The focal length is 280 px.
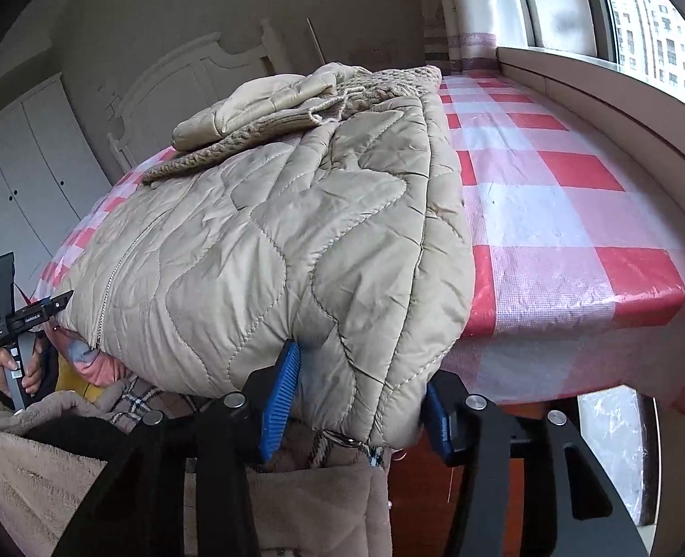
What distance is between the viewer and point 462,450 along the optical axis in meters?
0.060

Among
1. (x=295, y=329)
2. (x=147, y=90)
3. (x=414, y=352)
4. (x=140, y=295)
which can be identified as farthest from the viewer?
(x=147, y=90)

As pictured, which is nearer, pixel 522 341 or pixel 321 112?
pixel 522 341

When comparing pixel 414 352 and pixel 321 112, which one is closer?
pixel 414 352

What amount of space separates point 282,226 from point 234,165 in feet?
0.517

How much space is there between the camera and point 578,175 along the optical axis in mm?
133

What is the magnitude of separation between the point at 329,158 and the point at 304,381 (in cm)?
14.7

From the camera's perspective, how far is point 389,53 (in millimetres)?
911

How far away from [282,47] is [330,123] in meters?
1.150

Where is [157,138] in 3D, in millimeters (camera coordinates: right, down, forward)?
(-1184, -888, 1352)

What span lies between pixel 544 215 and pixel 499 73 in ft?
1.754

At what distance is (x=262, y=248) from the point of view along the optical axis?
126mm

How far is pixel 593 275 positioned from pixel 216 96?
1603mm

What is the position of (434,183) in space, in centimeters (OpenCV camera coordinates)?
(4.2, -4.4, 12.0)

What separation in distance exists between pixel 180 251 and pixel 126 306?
0.055 meters

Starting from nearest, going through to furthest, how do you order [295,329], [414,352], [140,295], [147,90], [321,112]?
[414,352] → [295,329] → [140,295] → [321,112] → [147,90]

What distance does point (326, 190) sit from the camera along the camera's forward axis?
0.137 meters

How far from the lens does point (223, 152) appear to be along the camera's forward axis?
27.9 cm

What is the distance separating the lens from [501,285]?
10.1cm

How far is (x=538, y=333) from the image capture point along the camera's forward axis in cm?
9.1

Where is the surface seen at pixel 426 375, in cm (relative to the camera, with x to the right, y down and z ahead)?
(2.7, 3.2, 8.6)

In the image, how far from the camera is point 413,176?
0.124 m

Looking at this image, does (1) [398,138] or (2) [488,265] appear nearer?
(2) [488,265]
